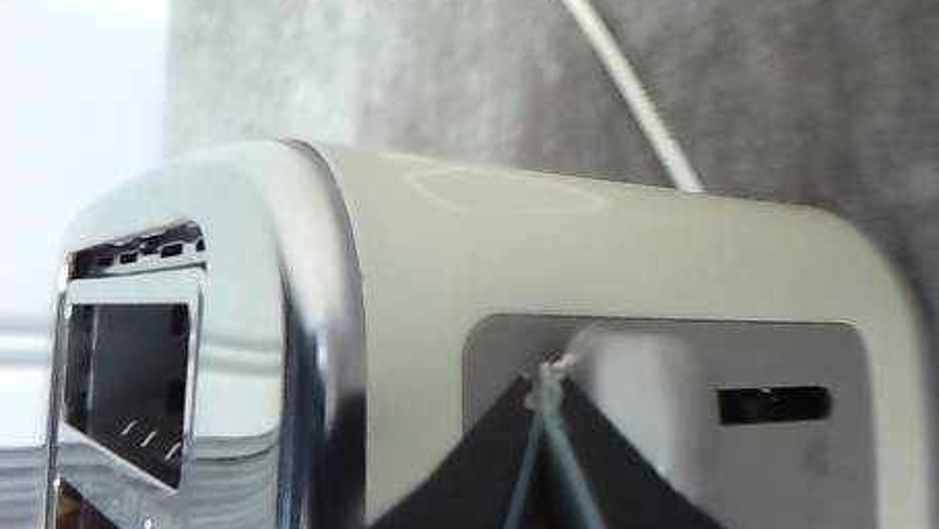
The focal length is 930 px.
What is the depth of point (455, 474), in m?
0.098
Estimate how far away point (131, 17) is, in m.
1.099
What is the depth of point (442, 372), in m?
0.156
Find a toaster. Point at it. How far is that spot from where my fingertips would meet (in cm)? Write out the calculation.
Where the fingertips would meet: at (558, 394), depth ~ 13.4 cm
Toaster: at (292, 319), depth ~ 15.6 cm
Ahead = object depth - fingertip depth = 15.6 - 13.4 = 2.2 cm
Right of the fingertips ~ -4.5 cm
Down from the fingertips ~ -0.8 cm
Distance = sqrt(ahead**2 + right**2 + down**2) = sqrt(2.2**2 + (-4.5)**2 + (-0.8)**2) = 5.1 cm
